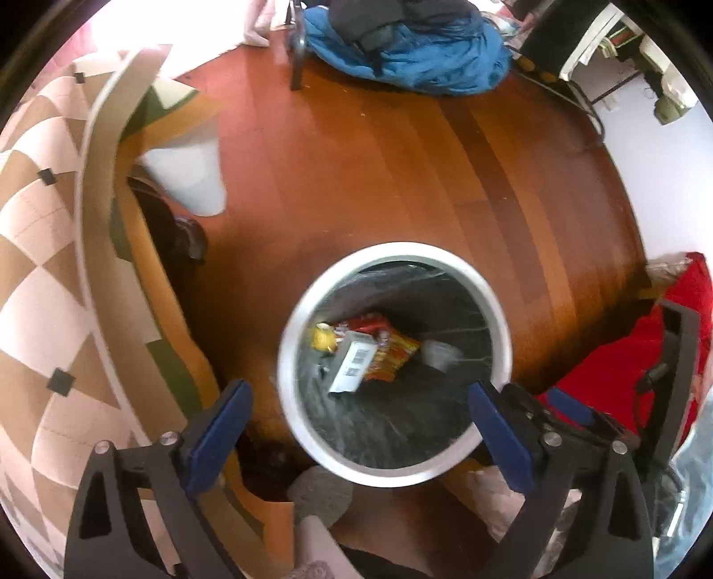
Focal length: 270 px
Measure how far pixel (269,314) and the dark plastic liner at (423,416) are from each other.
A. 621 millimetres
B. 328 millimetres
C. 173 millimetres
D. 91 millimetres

B

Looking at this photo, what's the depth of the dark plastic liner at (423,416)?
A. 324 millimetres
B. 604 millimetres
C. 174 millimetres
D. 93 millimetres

A

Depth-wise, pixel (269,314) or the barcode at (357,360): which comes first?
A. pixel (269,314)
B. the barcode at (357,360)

B

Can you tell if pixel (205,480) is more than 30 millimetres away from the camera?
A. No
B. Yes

B

